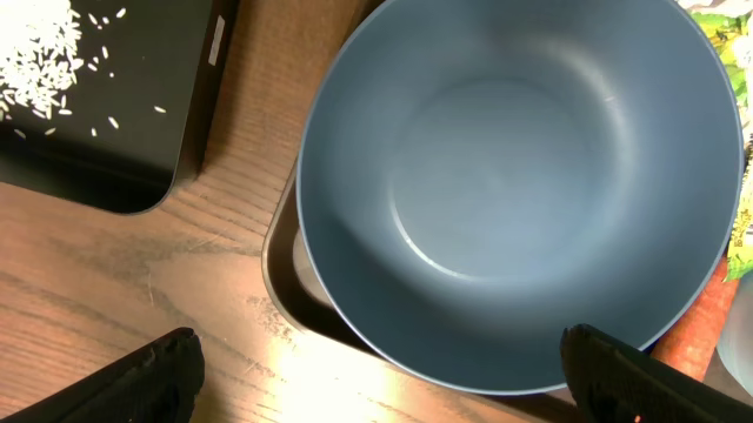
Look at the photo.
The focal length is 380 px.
depth to the carrot:
21.5 cm
the carrot in-plane end effector correction:
right 17.4 cm, down 9.3 cm
